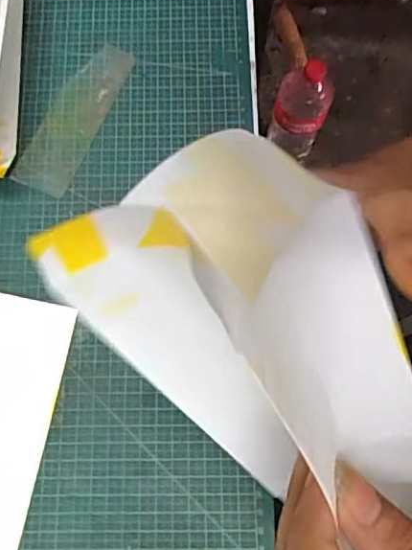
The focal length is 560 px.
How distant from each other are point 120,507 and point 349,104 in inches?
37.83

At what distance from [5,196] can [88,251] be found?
233mm

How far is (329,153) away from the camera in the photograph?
3.576 ft

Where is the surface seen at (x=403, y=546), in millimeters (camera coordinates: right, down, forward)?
(60, 82, 178)

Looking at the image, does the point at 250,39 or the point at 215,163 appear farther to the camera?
the point at 250,39

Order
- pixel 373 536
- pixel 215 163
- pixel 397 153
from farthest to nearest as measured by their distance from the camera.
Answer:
pixel 397 153 → pixel 215 163 → pixel 373 536

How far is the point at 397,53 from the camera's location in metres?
1.14

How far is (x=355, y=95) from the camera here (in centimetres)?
110.4

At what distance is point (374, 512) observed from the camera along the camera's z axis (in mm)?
182

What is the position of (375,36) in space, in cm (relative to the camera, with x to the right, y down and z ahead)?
(34.9, -49.5, 114.0)

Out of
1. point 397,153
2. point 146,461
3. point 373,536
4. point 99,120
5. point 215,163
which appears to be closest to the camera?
point 373,536

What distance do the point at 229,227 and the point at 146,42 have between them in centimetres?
24.4

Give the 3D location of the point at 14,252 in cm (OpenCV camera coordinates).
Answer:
(-13.2, -1.6, 38.1)

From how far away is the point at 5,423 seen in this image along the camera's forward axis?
0.36m

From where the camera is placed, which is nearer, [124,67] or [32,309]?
[32,309]

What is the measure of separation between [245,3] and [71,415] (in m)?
0.33

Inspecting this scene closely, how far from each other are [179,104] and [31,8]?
5.92 inches

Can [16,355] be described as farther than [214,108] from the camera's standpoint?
No

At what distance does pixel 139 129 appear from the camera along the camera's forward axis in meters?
0.40

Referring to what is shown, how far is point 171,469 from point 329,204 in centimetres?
25.1

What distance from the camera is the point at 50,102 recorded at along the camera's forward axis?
40.5 cm

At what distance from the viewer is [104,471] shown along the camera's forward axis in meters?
0.35

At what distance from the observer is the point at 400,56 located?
3.717 feet
